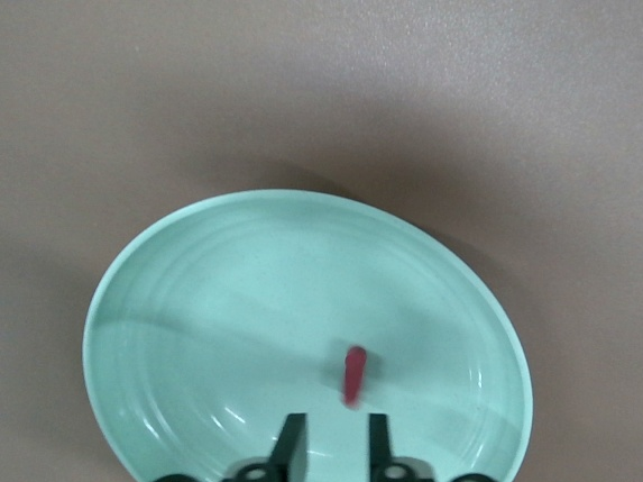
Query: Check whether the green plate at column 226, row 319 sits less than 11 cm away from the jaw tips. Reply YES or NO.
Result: YES
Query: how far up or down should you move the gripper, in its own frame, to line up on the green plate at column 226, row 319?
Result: up: 3.8 cm
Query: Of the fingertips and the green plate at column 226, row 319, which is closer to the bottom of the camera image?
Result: the fingertips
